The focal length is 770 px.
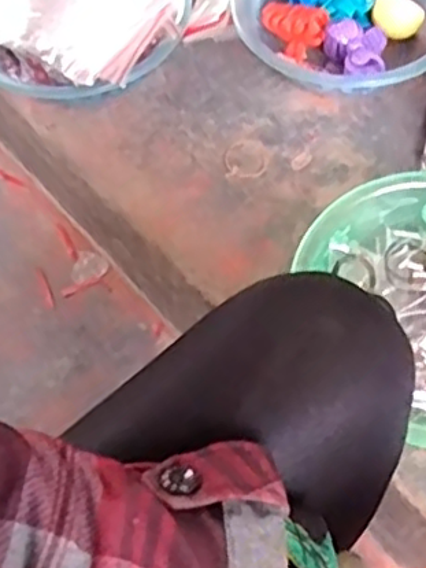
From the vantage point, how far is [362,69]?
755 millimetres

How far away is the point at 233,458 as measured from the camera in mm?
363

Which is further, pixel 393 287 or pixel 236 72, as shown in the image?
pixel 236 72

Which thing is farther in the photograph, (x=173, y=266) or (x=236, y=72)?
(x=236, y=72)

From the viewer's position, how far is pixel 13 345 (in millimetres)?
923

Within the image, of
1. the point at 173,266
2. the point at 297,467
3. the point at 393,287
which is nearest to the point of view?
the point at 297,467

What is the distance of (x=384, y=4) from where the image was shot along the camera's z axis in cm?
78.8

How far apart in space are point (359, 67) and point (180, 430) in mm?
485

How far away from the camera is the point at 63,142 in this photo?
80.6cm

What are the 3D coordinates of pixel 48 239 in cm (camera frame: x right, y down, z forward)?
(-20.9, -5.7, 98.1)

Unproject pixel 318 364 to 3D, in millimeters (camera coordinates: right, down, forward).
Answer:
(54, 41, 393)

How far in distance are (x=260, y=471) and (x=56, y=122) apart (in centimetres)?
56.2

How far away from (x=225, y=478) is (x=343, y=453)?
0.252 ft

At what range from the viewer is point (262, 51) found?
2.474 feet

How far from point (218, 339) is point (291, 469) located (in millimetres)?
81

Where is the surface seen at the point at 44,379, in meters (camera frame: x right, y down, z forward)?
(-0.193, 0.108, 0.893)

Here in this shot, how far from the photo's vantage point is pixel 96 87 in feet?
2.425

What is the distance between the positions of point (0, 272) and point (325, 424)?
66.3cm

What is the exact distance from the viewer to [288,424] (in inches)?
15.46

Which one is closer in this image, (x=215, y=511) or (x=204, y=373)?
(x=215, y=511)

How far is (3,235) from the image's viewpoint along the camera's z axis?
995 millimetres

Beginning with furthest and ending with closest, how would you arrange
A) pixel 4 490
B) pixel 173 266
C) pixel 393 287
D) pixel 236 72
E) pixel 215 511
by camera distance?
pixel 236 72
pixel 173 266
pixel 393 287
pixel 215 511
pixel 4 490

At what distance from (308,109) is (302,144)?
0.044m
